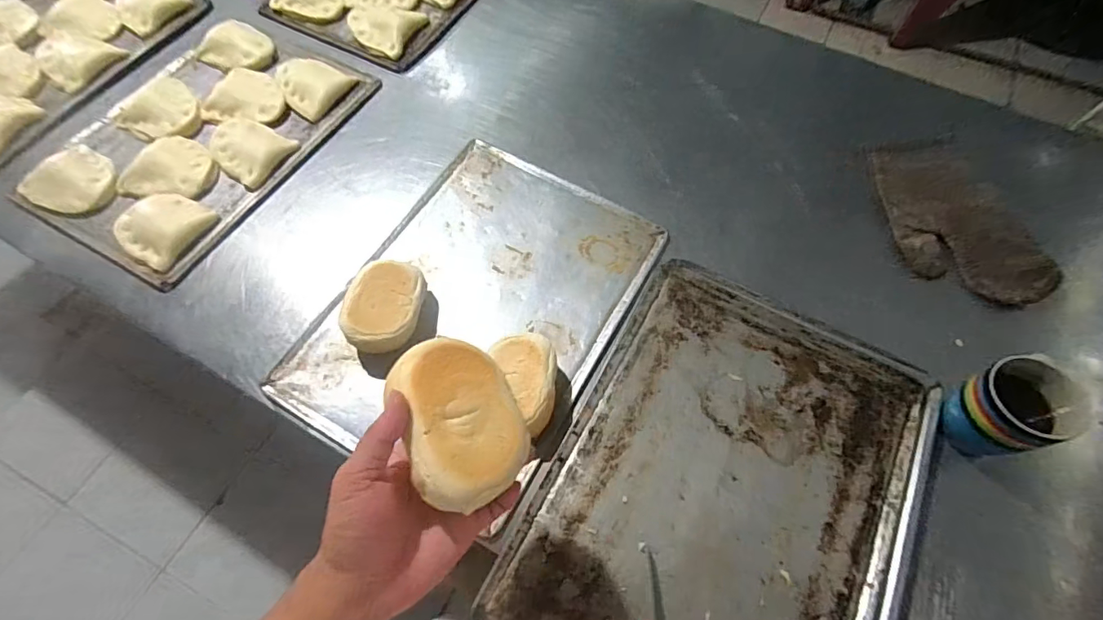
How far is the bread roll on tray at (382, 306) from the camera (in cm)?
60.4
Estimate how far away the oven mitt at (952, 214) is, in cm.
69.5
